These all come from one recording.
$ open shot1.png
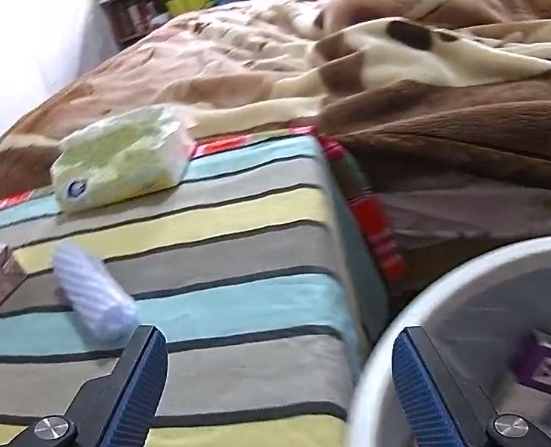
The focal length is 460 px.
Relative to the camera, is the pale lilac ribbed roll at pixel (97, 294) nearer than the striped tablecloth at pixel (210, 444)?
no
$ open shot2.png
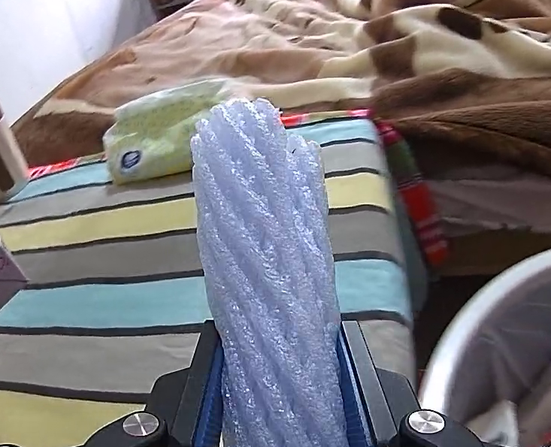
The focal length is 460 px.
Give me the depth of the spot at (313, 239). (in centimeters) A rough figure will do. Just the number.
11
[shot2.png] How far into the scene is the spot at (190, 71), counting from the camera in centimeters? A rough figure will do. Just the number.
85
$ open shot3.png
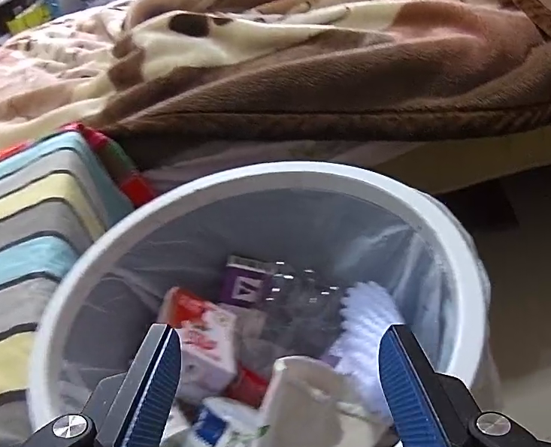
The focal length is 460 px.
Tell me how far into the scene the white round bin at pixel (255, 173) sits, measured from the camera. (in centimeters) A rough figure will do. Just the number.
31
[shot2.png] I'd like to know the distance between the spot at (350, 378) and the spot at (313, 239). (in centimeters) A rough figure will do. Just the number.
4
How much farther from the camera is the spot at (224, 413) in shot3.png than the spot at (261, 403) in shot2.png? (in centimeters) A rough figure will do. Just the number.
13
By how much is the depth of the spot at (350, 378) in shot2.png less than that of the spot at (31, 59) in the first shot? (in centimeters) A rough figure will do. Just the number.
162
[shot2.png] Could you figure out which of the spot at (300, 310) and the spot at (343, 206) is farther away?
spot at (343, 206)
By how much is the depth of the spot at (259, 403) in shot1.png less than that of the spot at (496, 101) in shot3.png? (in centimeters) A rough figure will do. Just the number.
30
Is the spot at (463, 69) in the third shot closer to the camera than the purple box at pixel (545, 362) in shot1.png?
no
